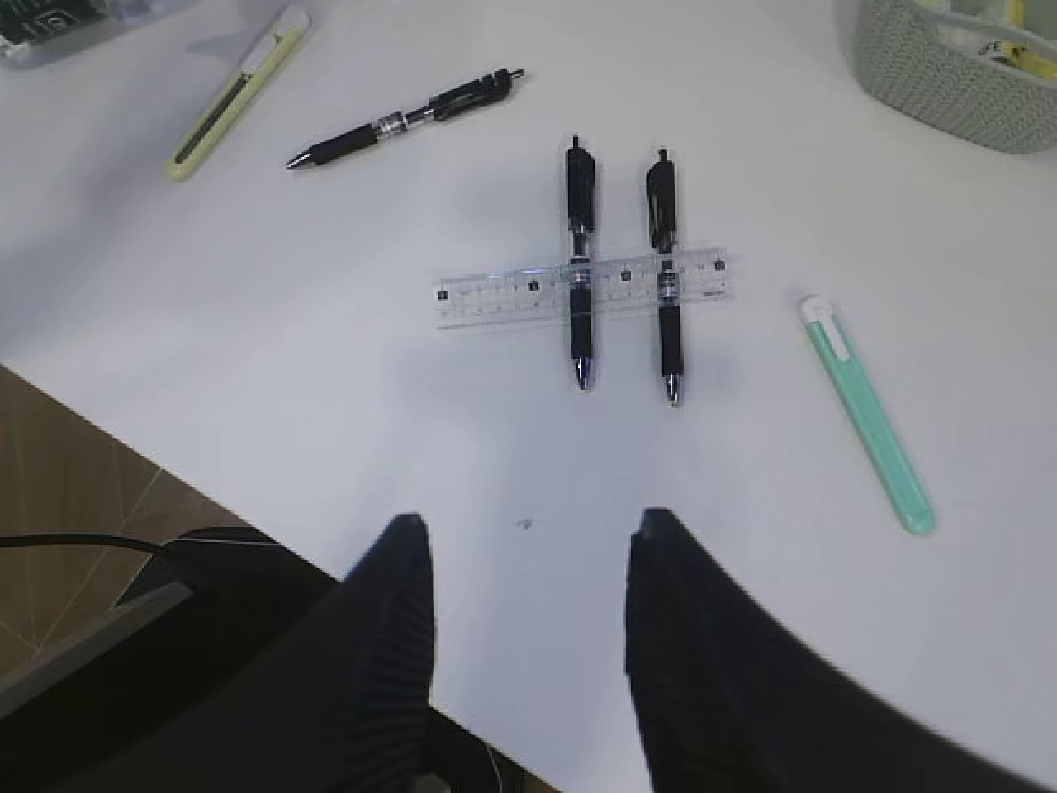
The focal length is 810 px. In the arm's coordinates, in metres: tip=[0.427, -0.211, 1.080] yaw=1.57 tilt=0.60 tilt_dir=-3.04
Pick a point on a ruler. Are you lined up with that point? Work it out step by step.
Ruler: pixel (519, 296)
Where the gripper would land if lowered vertically: (553, 512)
Offset right in the image ~ -0.017 m
Offset up in the image ~ 0.116 m
Image right, in the arm's axes = (cos(yaw), sin(yaw)) = (cos(1.57), sin(1.57)) = (0.001, 1.000)
Image up, in the arm's axes = (-sin(yaw), cos(yaw)) = (-1.000, 0.001)
Move = offset right * image right + offset up * image up = -0.017 * (0.001, 1.000) + 0.116 * (-1.000, 0.001) = (-0.116, -0.017) m
Target = tip + move = (0.427, -0.211) + (-0.116, -0.017) = (0.311, -0.228) m
Length of the move = sqrt((-0.116)**2 + (-0.017)**2) = 0.117 m
Lined up (within 0.02 m)? 0.117 >= 0.02, so no
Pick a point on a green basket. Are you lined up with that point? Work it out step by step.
Green basket: pixel (996, 106)
Where the gripper would land if lowered vertically: (553, 512)
Offset right in the image ~ 0.226 m
Offset up in the image ~ 0.200 m
Image right, in the arm's axes = (cos(yaw), sin(yaw)) = (cos(1.57), sin(1.57)) = (0.001, 1.000)
Image up, in the arm's axes = (-sin(yaw), cos(yaw)) = (-1.000, 0.001)
Move = offset right * image right + offset up * image up = 0.226 * (0.001, 1.000) + 0.200 * (-1.000, 0.001) = (-0.200, 0.226) m
Target = tip + move = (0.427, -0.211) + (-0.200, 0.226) = (0.227, 0.015) m
Length of the move = sqrt((-0.200)**2 + 0.226**2) = 0.302 m
Lined up (within 0.02 m)? 0.302 >= 0.02, so no
